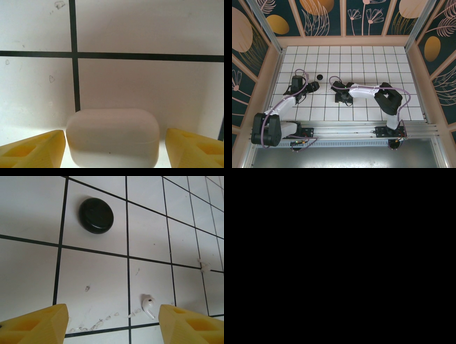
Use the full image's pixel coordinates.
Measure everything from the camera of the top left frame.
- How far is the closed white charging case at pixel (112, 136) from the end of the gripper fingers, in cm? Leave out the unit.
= 1.0
